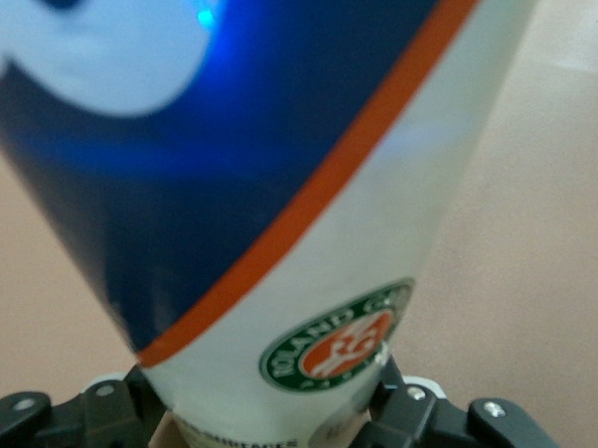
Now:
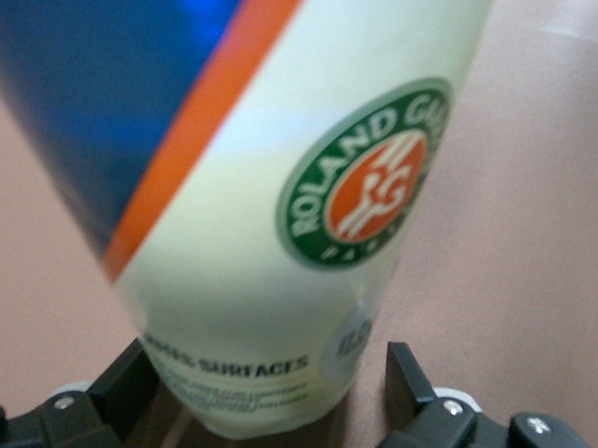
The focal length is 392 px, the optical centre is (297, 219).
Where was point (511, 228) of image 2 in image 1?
[532, 277]
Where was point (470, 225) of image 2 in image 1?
[492, 274]
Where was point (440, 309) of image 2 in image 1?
[465, 361]
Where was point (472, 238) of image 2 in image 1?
[494, 287]
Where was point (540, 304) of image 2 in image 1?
[562, 357]
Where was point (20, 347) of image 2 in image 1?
hidden
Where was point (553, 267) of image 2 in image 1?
[574, 318]
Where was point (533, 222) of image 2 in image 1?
[553, 271]
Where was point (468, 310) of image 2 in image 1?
[492, 362]
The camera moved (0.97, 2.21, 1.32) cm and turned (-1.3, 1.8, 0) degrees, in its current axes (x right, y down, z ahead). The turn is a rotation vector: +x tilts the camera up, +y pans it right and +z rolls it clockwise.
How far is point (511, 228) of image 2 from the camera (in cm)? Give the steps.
Same point in image 1: (532, 277)
Lens distortion: small
Without the rotation = (532, 277) rotated by (1.3, -1.8, 0) degrees = (515, 267)
Parallax in y = 267 − 228 = 39 px
Pixels from centre = 267 − 219 = 48 px
Depth = (focal length × move down − pixels from centre × move ahead) ÷ parallax = (392 × 2.21 − 48 × 1.32) ÷ 39 = (866.32 − 63.36) ÷ 39 = 802.96 ÷ 39 = 20.6 cm
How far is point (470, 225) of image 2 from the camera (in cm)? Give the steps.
Same point in image 1: (492, 274)
Lens distortion: small
Without the rotation = (492, 274) rotated by (1.3, -1.8, 0) degrees = (476, 264)
Parallax in y = 264 − 225 = 39 px
Pixels from centre = 264 − 219 = 45 px
Depth = (focal length × move down − pixels from centre × move ahead) ÷ parallax = (392 × 2.21 − 45 × 1.32) ÷ 39 = (866.32 − 59.4) ÷ 39 = 806.92 ÷ 39 = 20.7 cm
